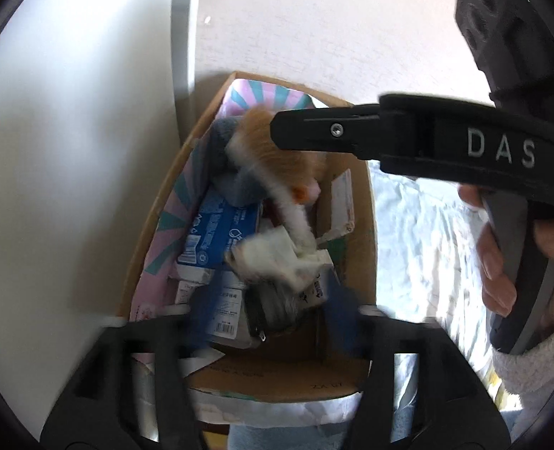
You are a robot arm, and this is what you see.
Assess if pixel (436, 312) is at a larger distance from the camera than pixel (344, 349).
Yes.
What is the depth value of pixel (421, 87)? No need to be exact.
24 cm or so.
camera to pixel (405, 188) distance pls
No need to be exact.
That's 37 cm.
Looking at this photo, what's the depth of pixel (383, 288)? No need to be exact.
28 cm from the camera.
How long would a straight line from pixel (367, 340) to pixel (383, 288) be? No need to be exact.
Best guess: 25 cm.
At what distance from the camera does pixel (221, 137) appear? No need to be exact.
Estimated at 21 cm.
I'd like to know the distance between pixel (344, 349) and pixel (405, 188). No need to be exact.
My estimate is 39 cm.
